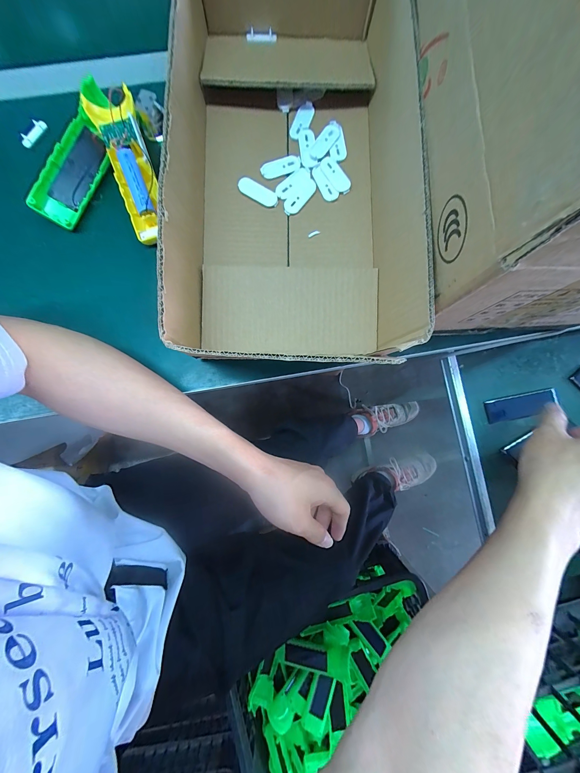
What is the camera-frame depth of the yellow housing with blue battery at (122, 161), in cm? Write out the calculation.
Opposite edges: (85, 78), (156, 243)
True size across the line of sight: about 19.6 cm
Size in the image = sqrt((156 - 85)^2 + (243 - 78)^2) = 180 px
Focal length: about 260 px
Depth = focal length * true size / size in the image = 260 * 19.6 / 180 = 28.3 cm
